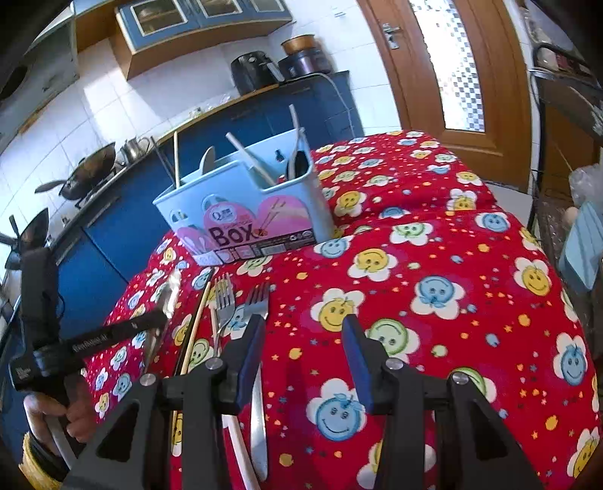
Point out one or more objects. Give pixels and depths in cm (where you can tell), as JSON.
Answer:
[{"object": "wooden door", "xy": [452, 75]}, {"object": "box", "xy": [241, 215], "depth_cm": 21.9}, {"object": "counter", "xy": [143, 162], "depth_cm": 58.4}, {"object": "forks", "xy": [225, 301], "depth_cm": 21.6}, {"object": "red flower-print cloth", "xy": [433, 264], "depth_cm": 15.8}, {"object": "knife", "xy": [172, 292], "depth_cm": 22.3}]

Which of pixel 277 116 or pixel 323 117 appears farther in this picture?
pixel 323 117

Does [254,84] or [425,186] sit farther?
[254,84]

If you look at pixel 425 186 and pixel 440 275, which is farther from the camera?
pixel 425 186

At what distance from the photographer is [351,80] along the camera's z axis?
3.741 ft

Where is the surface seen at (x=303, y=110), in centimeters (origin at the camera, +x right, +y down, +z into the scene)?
(0.8, -77.0, 99.6)

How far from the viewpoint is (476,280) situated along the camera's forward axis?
0.434ft

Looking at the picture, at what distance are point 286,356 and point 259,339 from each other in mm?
56

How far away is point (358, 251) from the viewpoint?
0.198 metres

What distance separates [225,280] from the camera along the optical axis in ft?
0.787

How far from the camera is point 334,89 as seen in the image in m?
1.090

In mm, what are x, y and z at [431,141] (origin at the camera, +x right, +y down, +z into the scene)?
(235, -219, 331)

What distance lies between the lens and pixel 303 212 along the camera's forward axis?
215mm

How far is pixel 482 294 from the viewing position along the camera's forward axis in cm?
12.2

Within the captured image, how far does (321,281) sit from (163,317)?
6.63 inches

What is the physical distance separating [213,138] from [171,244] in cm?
56.9

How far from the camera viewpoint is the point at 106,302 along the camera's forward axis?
591 mm
